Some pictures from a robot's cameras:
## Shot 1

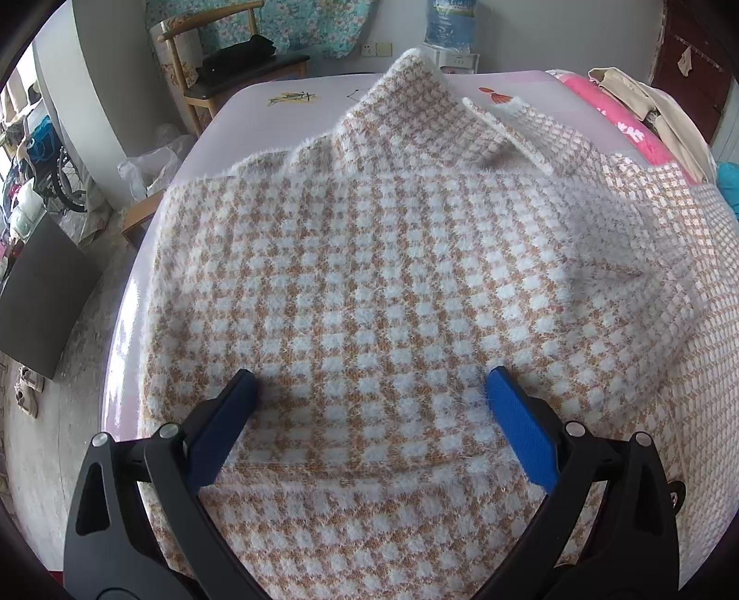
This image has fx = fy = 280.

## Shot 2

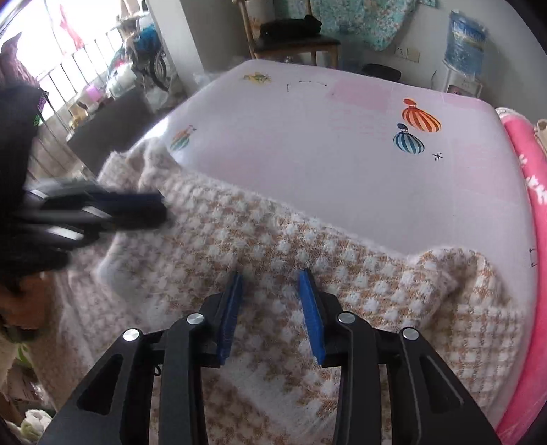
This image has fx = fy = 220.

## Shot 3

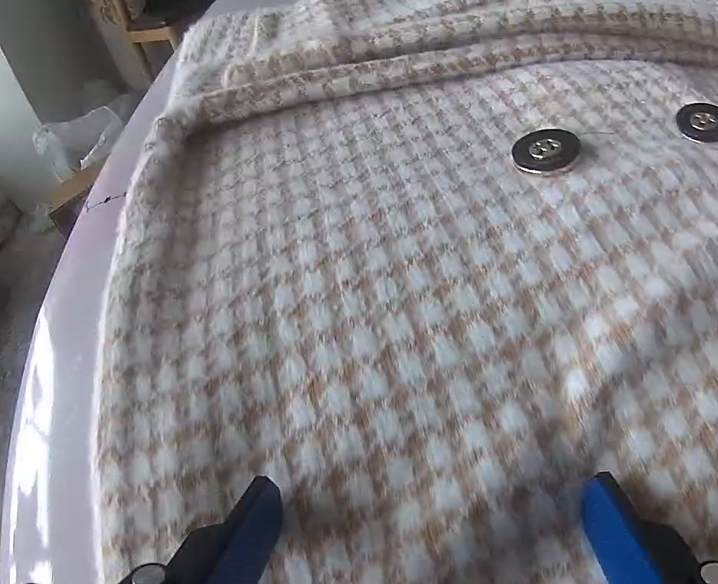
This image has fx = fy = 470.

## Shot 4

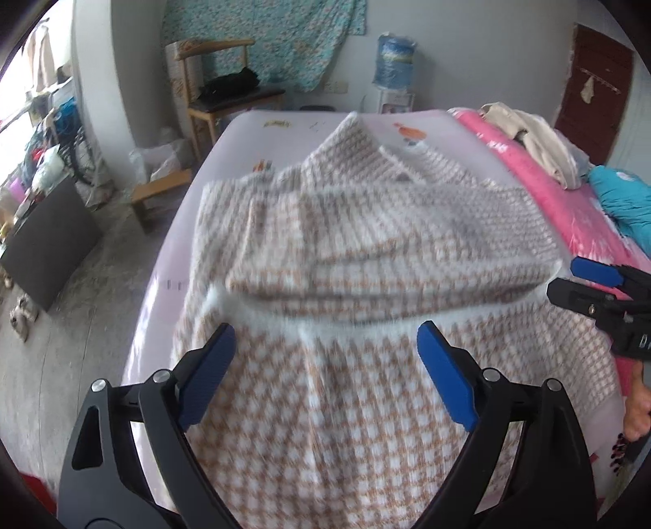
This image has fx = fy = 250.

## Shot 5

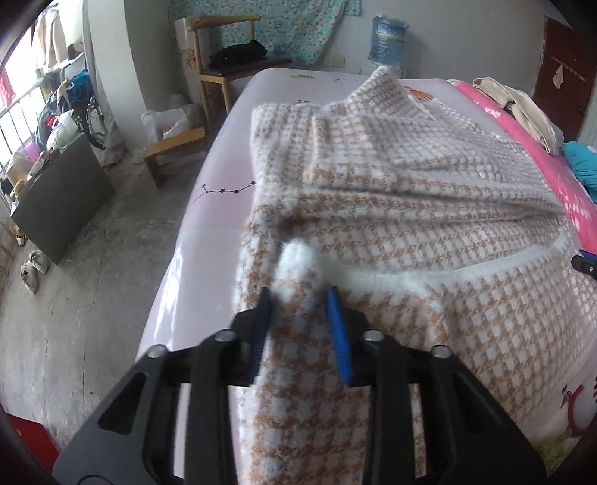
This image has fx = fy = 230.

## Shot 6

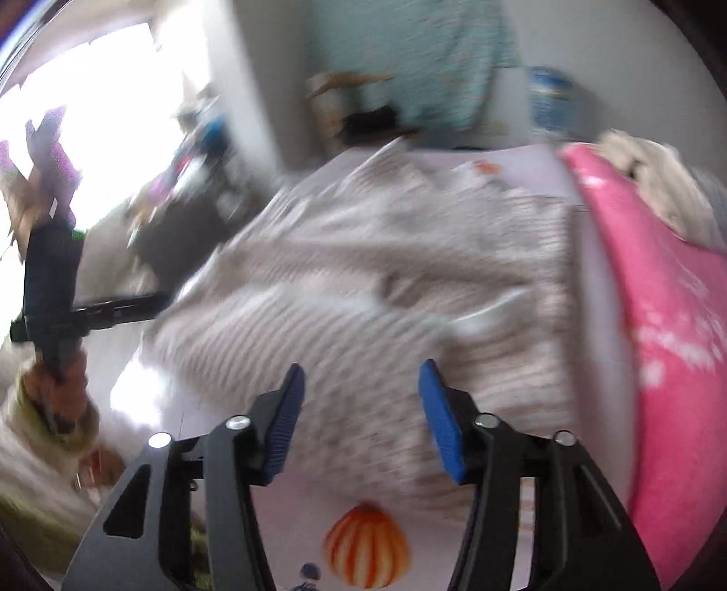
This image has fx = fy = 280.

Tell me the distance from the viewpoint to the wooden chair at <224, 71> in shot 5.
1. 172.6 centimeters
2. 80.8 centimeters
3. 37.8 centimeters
2

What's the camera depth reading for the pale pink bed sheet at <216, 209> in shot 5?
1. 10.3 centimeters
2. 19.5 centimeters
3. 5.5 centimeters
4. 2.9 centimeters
2

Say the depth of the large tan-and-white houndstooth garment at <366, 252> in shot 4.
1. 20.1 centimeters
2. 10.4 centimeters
1

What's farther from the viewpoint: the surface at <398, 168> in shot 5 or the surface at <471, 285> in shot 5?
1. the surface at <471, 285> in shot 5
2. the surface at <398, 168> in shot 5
2

